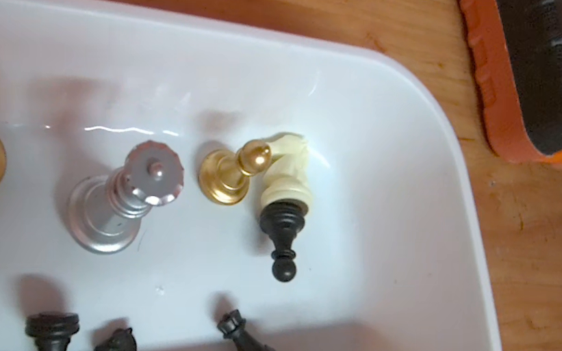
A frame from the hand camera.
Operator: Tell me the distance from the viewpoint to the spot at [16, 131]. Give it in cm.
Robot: 16.9 centimeters
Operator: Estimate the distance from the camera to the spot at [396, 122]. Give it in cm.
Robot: 22.8 centimeters
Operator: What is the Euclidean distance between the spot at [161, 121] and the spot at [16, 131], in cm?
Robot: 6.1 centimeters
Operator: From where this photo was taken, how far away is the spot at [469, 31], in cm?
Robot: 37.2 centimeters
